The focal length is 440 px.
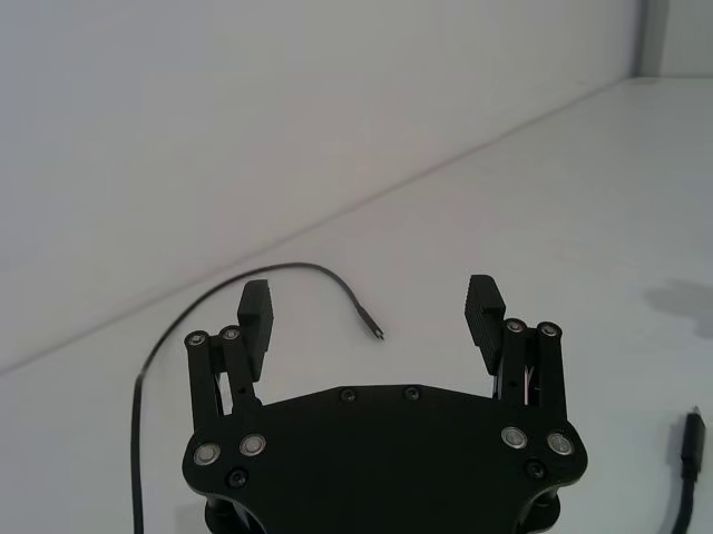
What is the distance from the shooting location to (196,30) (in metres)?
0.437

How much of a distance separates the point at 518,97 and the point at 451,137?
6.82 inches

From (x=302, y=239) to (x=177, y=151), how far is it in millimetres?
195

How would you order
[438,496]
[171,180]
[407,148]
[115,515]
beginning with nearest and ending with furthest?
[438,496], [115,515], [171,180], [407,148]

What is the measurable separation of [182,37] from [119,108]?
0.309 ft

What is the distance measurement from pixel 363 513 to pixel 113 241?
0.455 m

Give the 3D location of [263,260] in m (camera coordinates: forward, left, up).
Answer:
(0.573, 0.120, 0.011)

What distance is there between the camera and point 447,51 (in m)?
0.650

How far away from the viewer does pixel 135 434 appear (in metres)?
0.399

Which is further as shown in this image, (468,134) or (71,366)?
(468,134)

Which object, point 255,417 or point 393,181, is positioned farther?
point 393,181

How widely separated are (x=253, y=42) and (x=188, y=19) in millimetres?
71

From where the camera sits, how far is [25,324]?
17.11 inches

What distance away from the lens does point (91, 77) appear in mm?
398

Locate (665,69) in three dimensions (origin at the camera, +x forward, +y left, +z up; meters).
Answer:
(0.853, -0.610, 0.393)

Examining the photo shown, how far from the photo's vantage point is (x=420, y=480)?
9.5cm

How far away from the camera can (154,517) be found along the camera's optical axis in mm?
331

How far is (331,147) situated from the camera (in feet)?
1.917

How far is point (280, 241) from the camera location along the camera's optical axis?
1.932 feet

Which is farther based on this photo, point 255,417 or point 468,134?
point 468,134

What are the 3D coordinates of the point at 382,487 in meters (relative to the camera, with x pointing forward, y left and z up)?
(0.094, -0.006, -0.047)

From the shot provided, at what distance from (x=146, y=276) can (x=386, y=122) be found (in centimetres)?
37.8

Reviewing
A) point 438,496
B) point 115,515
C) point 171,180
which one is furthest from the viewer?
point 171,180
